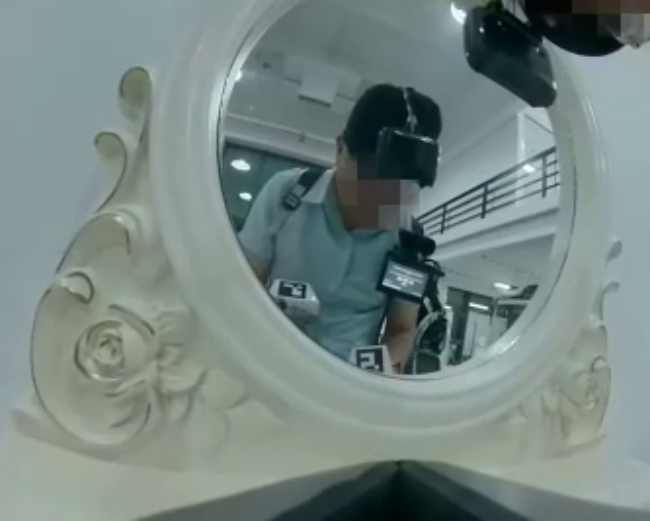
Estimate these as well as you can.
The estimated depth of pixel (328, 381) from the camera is 214 mm.
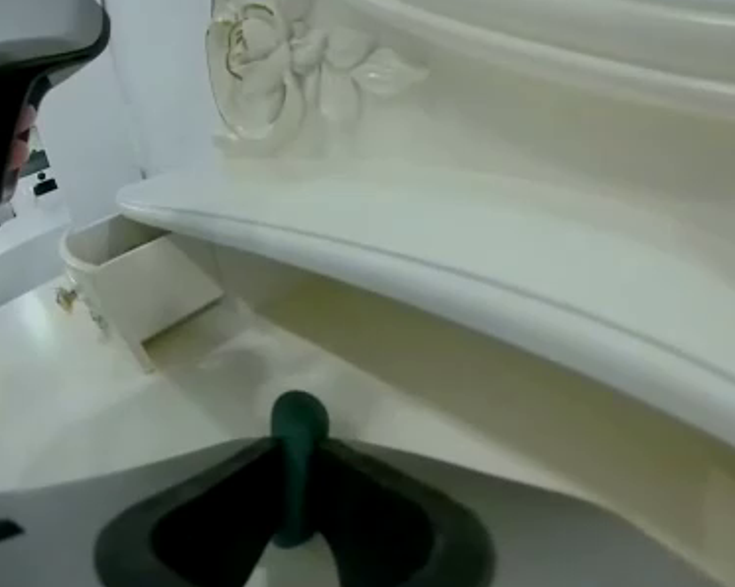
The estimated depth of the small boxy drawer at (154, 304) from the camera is 149 mm.
